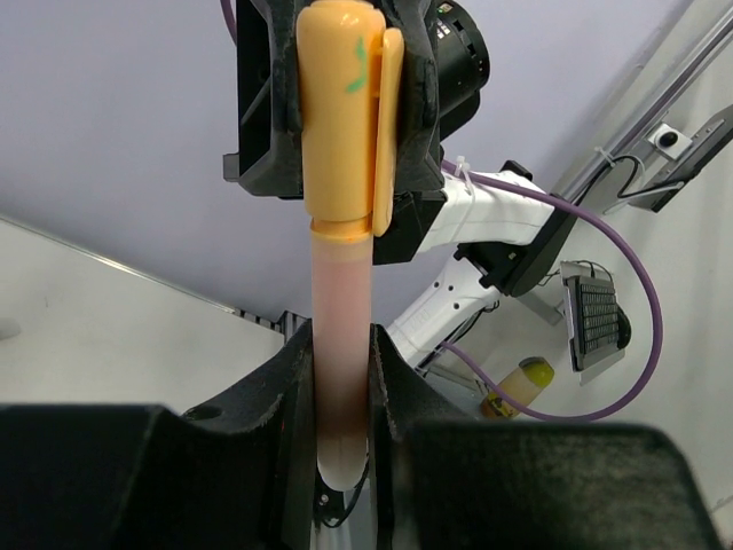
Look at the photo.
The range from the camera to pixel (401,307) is 88.7 cm.
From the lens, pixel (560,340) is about 101.0 cm away.
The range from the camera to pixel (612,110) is 76.3 cm.
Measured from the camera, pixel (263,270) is 79.2 cm away.
